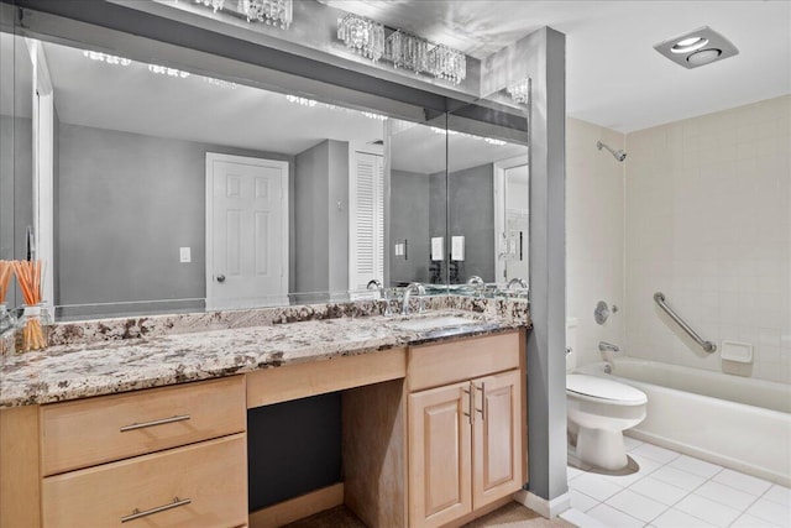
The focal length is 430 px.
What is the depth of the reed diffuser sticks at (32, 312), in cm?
133.6
